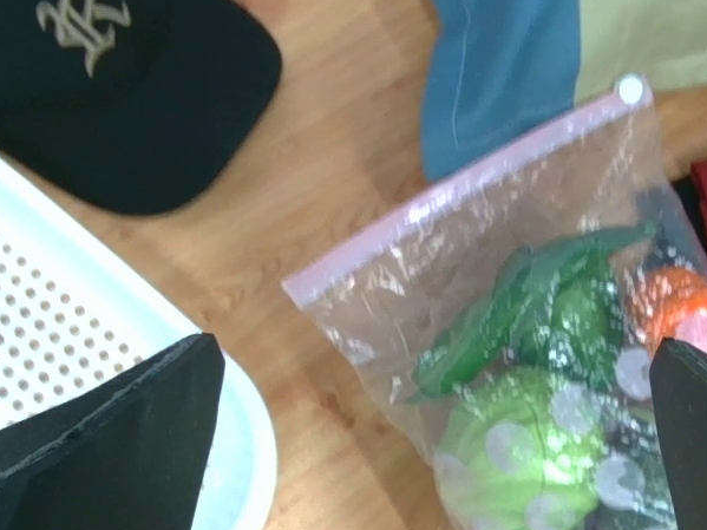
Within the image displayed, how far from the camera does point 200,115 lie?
49.0 centimetres

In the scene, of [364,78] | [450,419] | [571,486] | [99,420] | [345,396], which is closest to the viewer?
[99,420]

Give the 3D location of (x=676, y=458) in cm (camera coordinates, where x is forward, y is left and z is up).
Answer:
(12.7, -5.6, -3.3)

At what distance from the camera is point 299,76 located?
52.8cm

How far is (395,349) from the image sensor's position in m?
0.422

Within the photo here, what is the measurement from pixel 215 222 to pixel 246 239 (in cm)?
2.3

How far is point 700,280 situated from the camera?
0.403 metres

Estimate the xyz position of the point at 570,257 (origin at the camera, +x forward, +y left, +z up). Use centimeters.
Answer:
(39.8, -11.6, 0.4)

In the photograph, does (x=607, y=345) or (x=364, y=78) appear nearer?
(x=607, y=345)

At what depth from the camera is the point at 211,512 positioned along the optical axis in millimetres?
455

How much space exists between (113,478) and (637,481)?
1.076 ft

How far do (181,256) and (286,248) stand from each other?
66 mm

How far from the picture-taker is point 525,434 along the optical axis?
0.380m

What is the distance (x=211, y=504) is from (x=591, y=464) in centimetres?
22.3

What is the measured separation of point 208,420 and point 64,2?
0.371m

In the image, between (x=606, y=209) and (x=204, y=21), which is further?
(x=204, y=21)

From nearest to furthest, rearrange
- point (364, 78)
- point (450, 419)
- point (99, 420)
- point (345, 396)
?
point (99, 420), point (450, 419), point (345, 396), point (364, 78)

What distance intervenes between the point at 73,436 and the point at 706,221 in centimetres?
47.1

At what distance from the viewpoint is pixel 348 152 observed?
519mm

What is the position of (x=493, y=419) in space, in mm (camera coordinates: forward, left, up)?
(390, -73, -80)

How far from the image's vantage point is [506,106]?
0.437 metres

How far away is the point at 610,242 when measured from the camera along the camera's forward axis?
404 mm

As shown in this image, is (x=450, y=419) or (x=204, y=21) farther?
(x=204, y=21)
